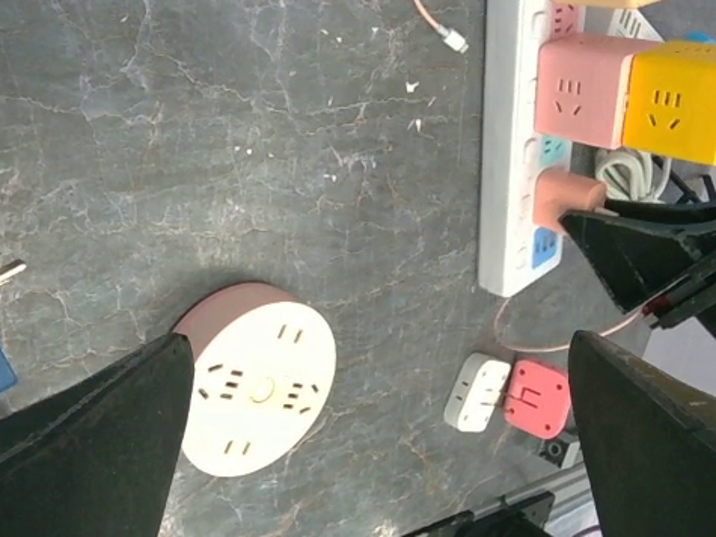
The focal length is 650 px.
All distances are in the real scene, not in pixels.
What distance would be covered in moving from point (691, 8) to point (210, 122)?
21.57 inches

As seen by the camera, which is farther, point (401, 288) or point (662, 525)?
point (401, 288)

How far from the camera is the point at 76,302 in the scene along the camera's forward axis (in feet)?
0.955

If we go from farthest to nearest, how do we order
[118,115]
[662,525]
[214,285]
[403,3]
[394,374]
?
[394,374], [403,3], [214,285], [118,115], [662,525]

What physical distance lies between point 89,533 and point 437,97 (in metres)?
0.357

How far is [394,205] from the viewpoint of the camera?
41.4cm

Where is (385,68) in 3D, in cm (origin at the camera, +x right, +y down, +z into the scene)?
(1.6, -11.4, 37.0)

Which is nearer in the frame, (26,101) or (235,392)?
(26,101)

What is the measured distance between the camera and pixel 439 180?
43.7cm

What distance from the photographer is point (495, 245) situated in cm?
48.3

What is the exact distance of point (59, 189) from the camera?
0.270 meters

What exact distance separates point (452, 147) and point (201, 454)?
9.80 inches

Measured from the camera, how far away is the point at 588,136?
431 millimetres

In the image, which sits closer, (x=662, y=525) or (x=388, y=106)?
(x=662, y=525)

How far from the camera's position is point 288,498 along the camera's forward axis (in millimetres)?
437

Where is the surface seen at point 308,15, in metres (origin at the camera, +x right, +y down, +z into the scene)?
(-0.024, -0.126, 0.323)

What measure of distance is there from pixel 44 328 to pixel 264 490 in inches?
7.57

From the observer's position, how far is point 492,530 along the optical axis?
0.666 m

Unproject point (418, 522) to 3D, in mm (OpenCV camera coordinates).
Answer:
(53, 222, 571)

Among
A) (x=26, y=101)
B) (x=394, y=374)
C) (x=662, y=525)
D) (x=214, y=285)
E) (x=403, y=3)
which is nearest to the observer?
(x=662, y=525)

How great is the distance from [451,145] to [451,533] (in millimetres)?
384

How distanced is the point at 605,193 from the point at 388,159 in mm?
179

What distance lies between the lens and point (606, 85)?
15.84 inches
